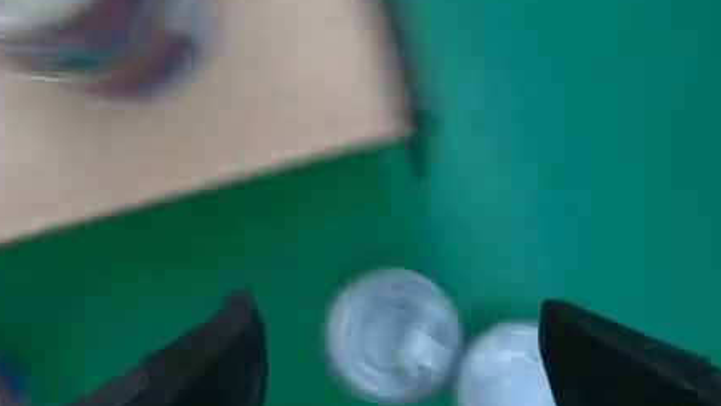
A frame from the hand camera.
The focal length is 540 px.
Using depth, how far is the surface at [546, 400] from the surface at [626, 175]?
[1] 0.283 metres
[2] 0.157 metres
2
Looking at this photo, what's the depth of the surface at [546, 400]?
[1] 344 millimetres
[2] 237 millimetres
1
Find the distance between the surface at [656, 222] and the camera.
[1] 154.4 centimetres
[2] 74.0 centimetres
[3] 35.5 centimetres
3
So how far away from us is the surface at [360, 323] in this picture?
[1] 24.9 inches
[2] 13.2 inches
2
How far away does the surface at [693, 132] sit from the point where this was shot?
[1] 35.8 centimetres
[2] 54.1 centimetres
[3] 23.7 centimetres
1
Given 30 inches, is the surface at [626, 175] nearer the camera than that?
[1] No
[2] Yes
2
